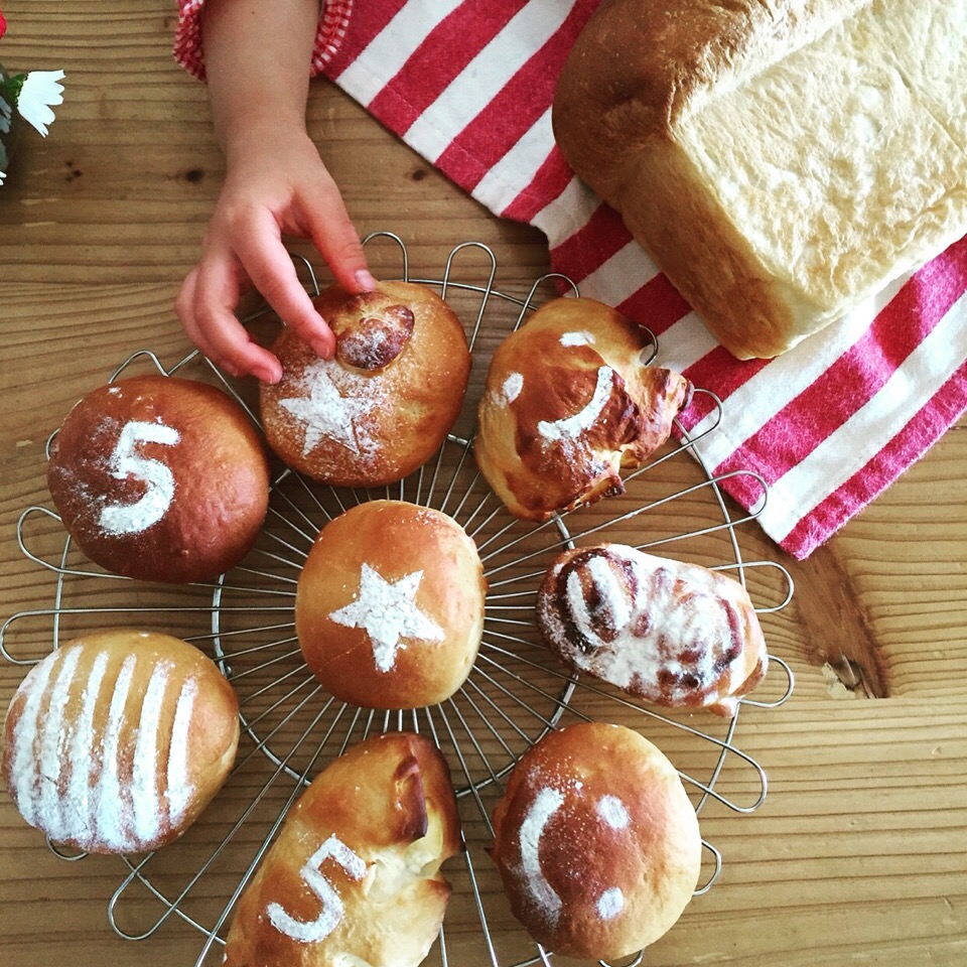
the sugar-dusted bun at (595, 841) z distance from camera (mm): 435
point-to-point distance the sugar-dusted bun at (595, 841)–the point at (163, 212) (mm): 311
the point at (163, 212) distance to camera (mm): 517
estimated 3D distance, the point at (750, 326) to the point at (128, 706) (mm): 276
the point at (750, 326) z-depth (mm): 476
the point at (64, 393) depth (mm): 510
the point at (128, 706) camera depth (mm): 443
